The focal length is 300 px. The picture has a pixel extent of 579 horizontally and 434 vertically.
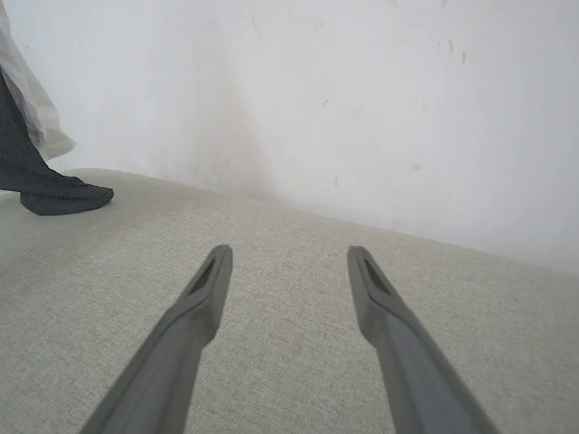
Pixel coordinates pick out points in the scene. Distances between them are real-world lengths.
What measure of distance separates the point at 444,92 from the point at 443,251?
0.214 meters

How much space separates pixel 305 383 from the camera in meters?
0.187

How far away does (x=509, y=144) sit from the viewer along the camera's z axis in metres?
0.388

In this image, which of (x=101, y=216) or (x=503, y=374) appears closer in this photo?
(x=503, y=374)

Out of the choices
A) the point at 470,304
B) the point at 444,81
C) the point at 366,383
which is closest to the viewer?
the point at 366,383

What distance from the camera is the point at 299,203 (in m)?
0.583

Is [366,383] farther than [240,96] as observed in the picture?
No

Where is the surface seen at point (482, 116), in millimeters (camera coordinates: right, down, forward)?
(255, -134, 386)

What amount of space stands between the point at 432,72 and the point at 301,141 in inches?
8.71

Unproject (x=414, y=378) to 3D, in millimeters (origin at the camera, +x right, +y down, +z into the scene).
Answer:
(26, 34, 61)

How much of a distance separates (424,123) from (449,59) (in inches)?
3.33

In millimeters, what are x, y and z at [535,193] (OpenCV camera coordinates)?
(341, -33, 403)

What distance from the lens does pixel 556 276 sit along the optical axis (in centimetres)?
31.0

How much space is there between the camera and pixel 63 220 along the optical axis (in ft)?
1.203

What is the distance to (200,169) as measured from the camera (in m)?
0.656

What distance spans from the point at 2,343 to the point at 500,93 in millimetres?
562

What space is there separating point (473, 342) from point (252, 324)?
0.546ft

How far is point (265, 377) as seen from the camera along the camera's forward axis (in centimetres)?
19.1

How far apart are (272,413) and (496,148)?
423 millimetres

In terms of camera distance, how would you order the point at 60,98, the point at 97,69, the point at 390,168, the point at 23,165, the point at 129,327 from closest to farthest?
the point at 129,327 < the point at 23,165 < the point at 390,168 < the point at 97,69 < the point at 60,98

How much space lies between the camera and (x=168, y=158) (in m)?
0.679

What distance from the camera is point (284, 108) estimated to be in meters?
0.500

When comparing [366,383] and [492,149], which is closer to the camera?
[366,383]
